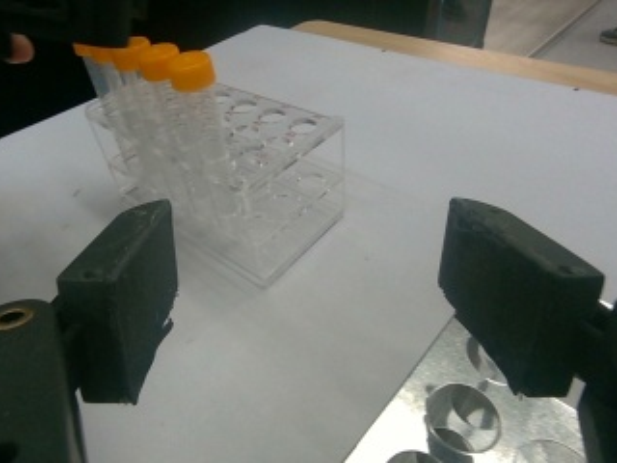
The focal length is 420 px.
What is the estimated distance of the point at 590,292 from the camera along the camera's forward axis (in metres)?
0.071

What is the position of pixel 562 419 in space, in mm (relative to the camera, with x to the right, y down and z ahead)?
(66, 49, 113)

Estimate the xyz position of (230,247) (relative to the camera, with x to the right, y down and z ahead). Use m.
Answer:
(-0.051, 0.011, 0.268)

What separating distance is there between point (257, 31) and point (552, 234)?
1.515 ft

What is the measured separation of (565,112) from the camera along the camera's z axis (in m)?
0.365

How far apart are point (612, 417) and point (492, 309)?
0.025m

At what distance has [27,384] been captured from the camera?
5.1 centimetres

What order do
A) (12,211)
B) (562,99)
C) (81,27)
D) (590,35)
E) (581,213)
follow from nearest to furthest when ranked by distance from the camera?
(81,27)
(581,213)
(12,211)
(562,99)
(590,35)

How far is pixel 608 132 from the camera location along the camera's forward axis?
0.341 meters

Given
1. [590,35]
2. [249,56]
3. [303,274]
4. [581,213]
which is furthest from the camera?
[590,35]

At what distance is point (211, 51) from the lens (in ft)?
1.732

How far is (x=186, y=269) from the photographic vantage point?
0.849ft

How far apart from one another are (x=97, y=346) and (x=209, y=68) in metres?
0.150

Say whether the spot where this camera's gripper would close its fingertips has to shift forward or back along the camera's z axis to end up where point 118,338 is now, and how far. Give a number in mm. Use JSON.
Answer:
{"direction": "back", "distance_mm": 44}

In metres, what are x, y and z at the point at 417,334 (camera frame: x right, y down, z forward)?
(0.055, 0.053, 0.218)

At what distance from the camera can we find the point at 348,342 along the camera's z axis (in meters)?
0.217

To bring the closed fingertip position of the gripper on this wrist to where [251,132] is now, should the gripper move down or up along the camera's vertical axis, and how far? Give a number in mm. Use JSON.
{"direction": "up", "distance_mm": 63}

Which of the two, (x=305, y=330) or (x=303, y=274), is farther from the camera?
(x=303, y=274)

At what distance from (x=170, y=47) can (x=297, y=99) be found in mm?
226

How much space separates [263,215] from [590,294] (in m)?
0.187

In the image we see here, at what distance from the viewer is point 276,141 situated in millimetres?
230

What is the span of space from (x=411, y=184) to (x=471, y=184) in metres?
0.041

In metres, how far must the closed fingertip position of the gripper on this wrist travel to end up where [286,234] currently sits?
0.153

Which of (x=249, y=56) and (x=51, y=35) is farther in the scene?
(x=249, y=56)

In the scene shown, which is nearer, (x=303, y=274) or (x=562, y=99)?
(x=303, y=274)

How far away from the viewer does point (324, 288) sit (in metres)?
0.243

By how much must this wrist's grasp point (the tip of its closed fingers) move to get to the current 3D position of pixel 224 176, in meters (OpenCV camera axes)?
(-0.044, -0.034, 0.098)
